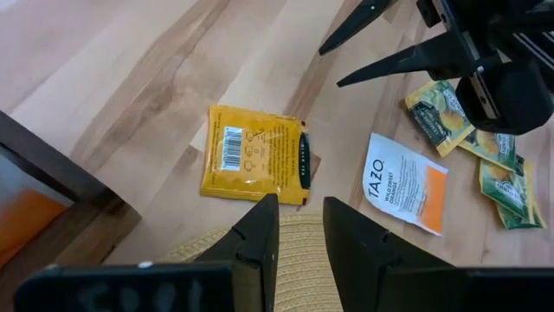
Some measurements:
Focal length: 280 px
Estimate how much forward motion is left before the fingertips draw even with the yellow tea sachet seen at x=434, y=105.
Estimated 182 mm.
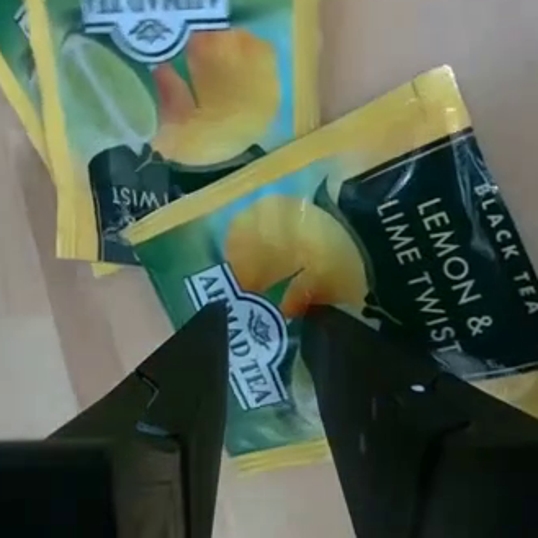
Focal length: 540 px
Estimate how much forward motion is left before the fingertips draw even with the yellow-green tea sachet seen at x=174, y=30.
Estimated 6 mm.
